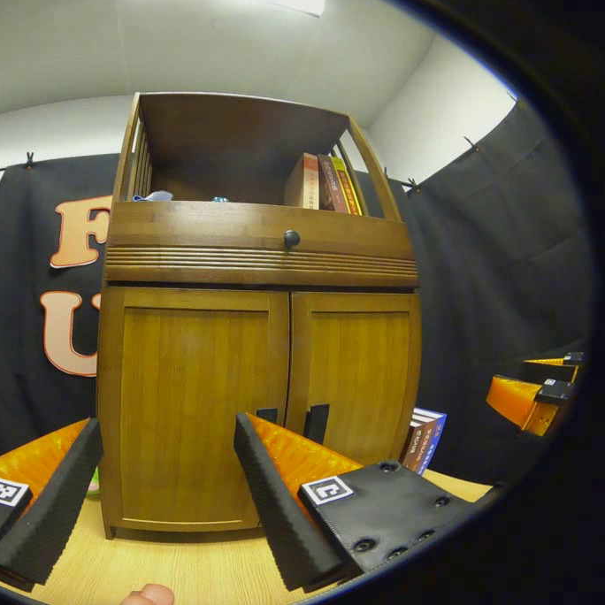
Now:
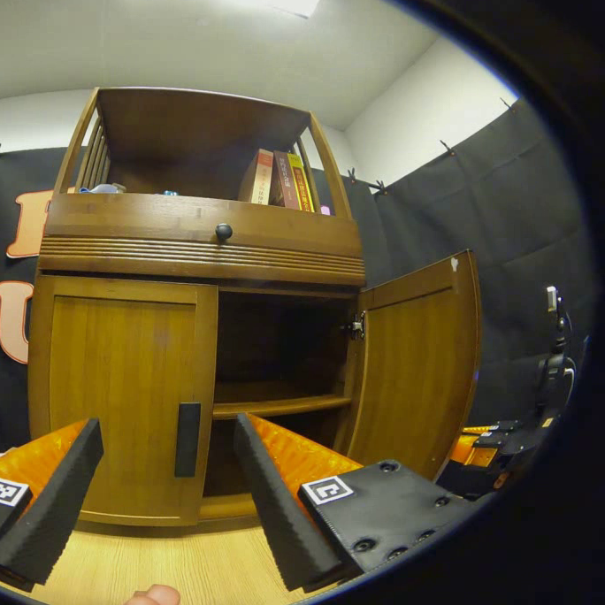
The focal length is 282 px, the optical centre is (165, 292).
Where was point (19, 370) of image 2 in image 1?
[66, 380]
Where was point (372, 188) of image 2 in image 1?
[405, 187]
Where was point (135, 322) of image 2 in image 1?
[210, 331]
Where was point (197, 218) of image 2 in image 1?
[262, 224]
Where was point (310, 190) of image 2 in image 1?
[355, 193]
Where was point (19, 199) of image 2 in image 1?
[58, 208]
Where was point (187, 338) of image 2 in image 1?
[260, 345]
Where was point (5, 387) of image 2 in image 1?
[50, 398]
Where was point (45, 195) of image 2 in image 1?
[86, 204]
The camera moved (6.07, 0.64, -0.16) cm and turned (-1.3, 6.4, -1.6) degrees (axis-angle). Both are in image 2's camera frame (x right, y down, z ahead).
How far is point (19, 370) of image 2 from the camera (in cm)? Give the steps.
Same point in image 1: (66, 380)
Lens distortion: too large to triangulate
Depth ≈ 85.1 cm
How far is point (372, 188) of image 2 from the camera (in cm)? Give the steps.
Same point in image 1: (405, 187)
Lens distortion: too large to triangulate
Depth ≈ 96.8 cm
